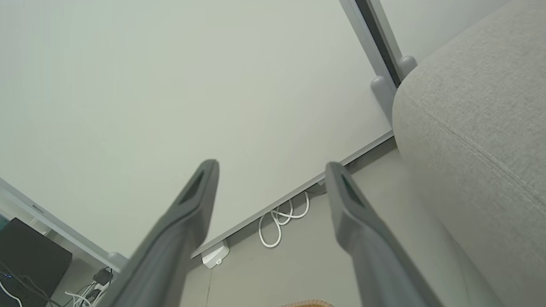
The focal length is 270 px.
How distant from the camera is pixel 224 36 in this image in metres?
0.590

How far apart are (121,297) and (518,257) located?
0.284 metres

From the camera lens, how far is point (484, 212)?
242mm

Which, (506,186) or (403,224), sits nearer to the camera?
(506,186)

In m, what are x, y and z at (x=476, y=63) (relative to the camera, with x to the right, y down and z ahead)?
(0.237, -0.105, 0.306)

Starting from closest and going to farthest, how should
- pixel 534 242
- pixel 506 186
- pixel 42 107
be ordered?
pixel 534 242
pixel 506 186
pixel 42 107

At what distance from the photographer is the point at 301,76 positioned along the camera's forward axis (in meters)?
0.650

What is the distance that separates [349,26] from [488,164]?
0.474 metres

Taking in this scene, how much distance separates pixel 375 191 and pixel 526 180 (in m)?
0.550

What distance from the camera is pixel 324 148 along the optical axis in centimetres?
75.5

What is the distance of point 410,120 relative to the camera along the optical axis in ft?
1.213

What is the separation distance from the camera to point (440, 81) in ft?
1.112

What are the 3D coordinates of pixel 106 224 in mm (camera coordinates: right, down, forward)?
(-507, 216, 808)

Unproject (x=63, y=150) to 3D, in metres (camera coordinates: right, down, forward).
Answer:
(-0.539, -0.008, 0.680)

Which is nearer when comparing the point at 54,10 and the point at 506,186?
the point at 506,186

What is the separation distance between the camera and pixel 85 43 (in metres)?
0.569

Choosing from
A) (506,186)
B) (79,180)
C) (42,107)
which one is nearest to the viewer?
(506,186)

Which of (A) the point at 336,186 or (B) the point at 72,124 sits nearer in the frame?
(A) the point at 336,186

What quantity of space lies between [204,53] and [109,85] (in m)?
0.232

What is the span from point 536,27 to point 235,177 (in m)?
0.666

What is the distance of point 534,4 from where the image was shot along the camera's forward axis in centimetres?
31.2

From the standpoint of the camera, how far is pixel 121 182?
0.742m

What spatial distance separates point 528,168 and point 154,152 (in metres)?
0.721
